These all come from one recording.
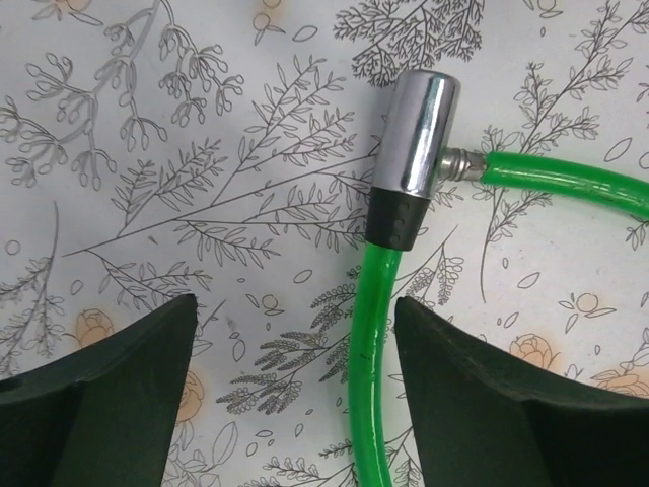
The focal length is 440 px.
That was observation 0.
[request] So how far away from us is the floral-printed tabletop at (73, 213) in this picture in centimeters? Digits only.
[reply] 16.4
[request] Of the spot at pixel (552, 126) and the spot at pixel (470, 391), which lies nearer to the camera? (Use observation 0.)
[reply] spot at pixel (470, 391)
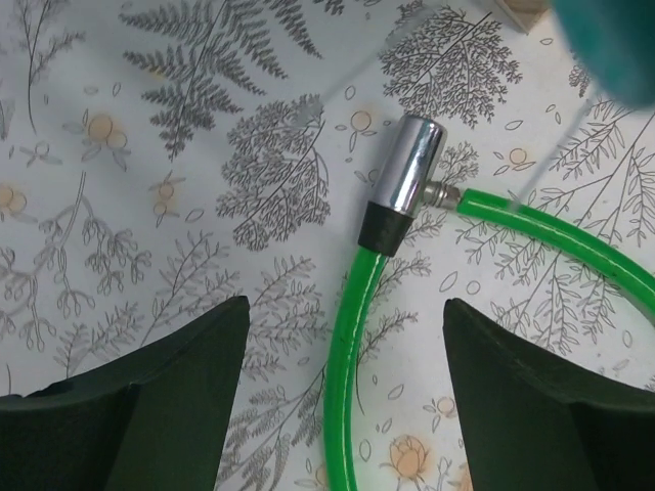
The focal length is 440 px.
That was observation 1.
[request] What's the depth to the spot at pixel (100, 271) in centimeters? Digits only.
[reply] 20.9
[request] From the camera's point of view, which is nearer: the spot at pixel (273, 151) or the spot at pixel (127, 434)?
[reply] spot at pixel (127, 434)
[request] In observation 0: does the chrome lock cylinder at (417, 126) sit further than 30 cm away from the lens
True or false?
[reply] false
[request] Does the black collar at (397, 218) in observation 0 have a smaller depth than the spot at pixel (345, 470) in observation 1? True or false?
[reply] true
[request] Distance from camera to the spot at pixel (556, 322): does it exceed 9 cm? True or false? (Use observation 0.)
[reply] true
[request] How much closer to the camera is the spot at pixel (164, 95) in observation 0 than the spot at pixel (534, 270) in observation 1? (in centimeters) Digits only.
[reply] 3.1
